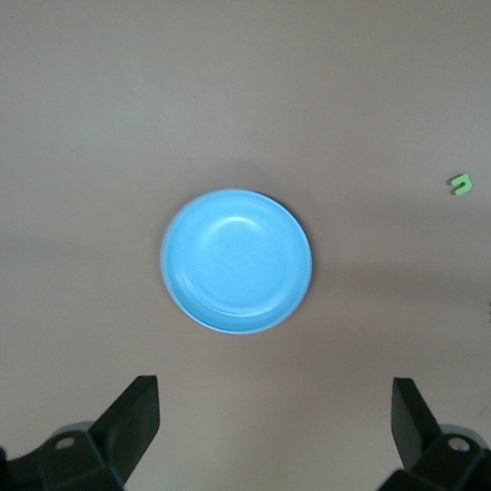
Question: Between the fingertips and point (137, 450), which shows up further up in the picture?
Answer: The fingertips.

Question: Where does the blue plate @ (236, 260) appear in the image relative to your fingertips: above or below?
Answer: Above.

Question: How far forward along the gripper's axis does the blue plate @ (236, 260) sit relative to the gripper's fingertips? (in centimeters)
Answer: 39.2

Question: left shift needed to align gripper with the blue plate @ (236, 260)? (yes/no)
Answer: Yes.

